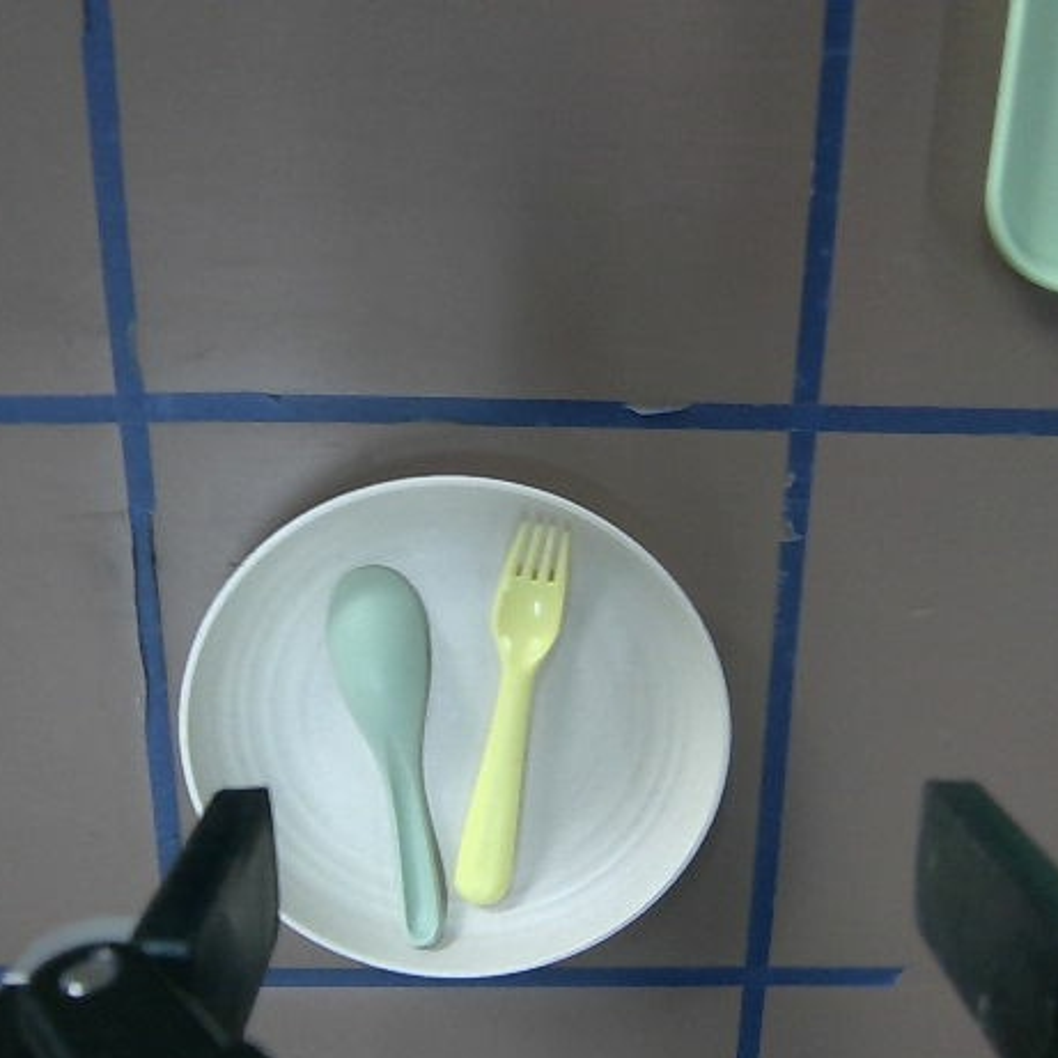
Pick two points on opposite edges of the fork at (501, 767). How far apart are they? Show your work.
True span: about 15.1 cm
Edge pixels: (479, 902), (542, 524)
Span in pixels = sqrt((542 - 479)^2 + (902 - 524)^2) = 383 px
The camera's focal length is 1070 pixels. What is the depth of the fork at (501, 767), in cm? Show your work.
Distance = focal length * true span / span in pixels = 1070 * 15.1 / 383 = 42.2 cm
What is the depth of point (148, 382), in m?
0.37
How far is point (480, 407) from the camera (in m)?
0.38
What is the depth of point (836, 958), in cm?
45.0
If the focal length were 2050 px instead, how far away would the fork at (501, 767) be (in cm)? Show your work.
Distance = focal length * true span / span in pixels = 2050 * 15.1 / 383 = 80.8 cm
